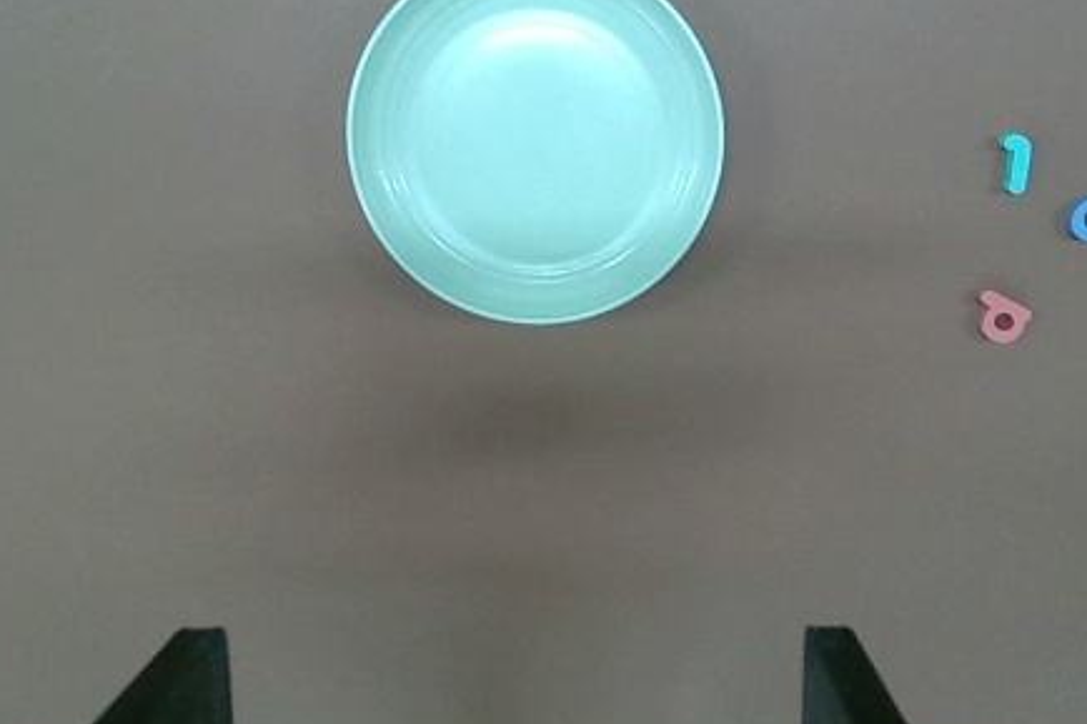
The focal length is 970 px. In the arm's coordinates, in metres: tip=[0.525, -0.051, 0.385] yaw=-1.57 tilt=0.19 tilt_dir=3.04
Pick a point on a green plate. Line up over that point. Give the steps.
Green plate: pixel (539, 134)
Where the gripper would land: (575, 202)
Gap right in the image ≈ -0.019 m
Gap up in the image ≈ 0.037 m
Image right, in the arm's axes = (cos(yaw), sin(yaw)) = (cos(-1.57), sin(-1.57)) = (0.001, -1.000)
Image up, in the arm's axes = (-sin(yaw), cos(yaw)) = (1.000, 0.001)
Move = gap right × image right + gap up × image up = -0.019 × (0.001, -1.000) + 0.037 × (1.000, 0.001) = (0.037, 0.019) m
Goal = tip + move = (0.525, -0.051) + (0.037, 0.019) = (0.562, -0.032) m
Distance to move = √(0.037² + 0.019²) = 0.042 m
Lined up before moving (within 0.02 m)? 0.042 ≥ 0.02, so no
